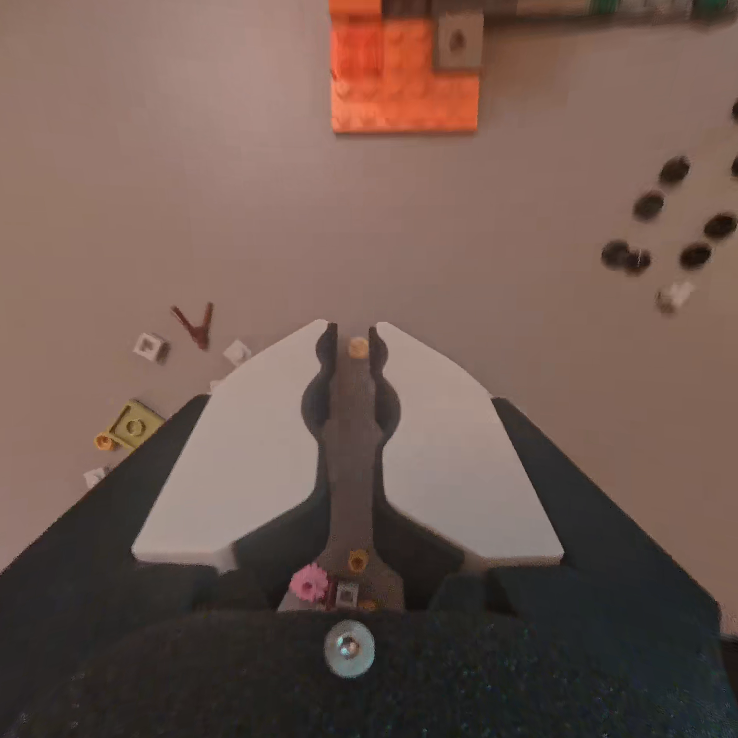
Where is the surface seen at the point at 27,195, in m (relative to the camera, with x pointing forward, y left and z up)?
(0.148, 0.124, 0.063)

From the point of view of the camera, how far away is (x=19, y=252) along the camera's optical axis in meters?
0.152

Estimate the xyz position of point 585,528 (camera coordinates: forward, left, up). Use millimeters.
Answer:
(69, -35, -25)

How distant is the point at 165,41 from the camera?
13.9 cm

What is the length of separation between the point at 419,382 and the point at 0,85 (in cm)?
18.0

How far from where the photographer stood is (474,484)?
7.5 centimetres

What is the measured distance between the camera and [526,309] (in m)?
0.152

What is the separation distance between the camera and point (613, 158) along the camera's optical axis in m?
0.143

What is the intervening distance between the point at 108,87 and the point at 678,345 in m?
0.219

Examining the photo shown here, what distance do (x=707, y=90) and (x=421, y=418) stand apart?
0.150 metres

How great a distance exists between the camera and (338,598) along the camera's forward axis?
165 mm

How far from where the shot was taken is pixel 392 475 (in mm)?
76

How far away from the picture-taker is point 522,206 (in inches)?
5.75

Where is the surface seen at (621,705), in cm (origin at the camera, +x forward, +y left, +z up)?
(4.7, -2.7, -3.6)

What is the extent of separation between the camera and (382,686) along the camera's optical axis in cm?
4.7

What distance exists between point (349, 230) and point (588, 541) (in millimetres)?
118
